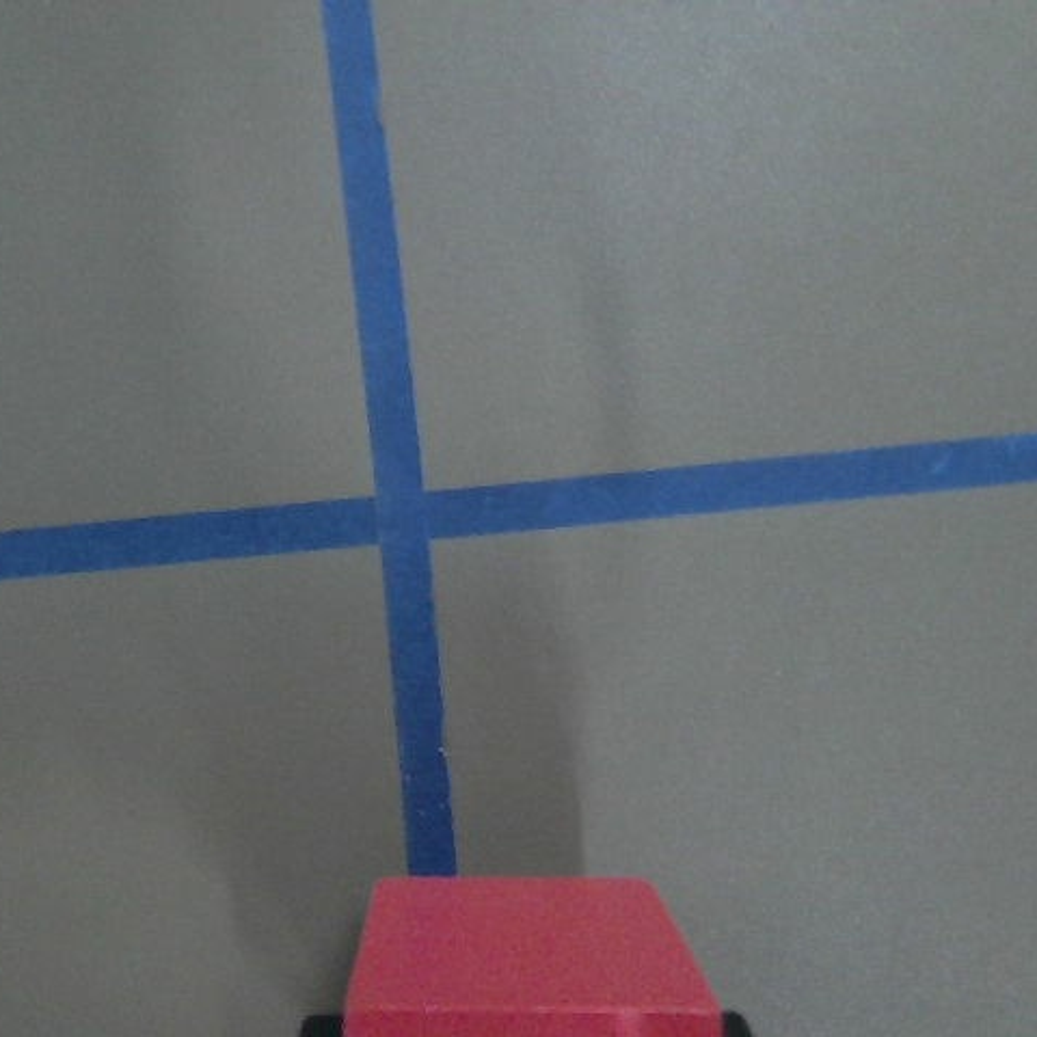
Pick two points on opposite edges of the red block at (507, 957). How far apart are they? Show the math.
Physical span ≈ 5.0 cm
Endpoints: (357, 957), (692, 957)
Span in the image = 692 - 357 = 335 px
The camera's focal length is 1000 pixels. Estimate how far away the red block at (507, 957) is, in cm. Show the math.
Depth = focal length × physical span / span in the image = 1000 × 5.0 / 335 = 14.9 cm
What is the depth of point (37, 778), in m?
0.205
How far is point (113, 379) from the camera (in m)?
0.207
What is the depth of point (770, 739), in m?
0.203
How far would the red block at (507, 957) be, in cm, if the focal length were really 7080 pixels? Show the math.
Depth = focal length × physical span / span in the image = 7080 × 5.0 / 335 = 105.7 cm
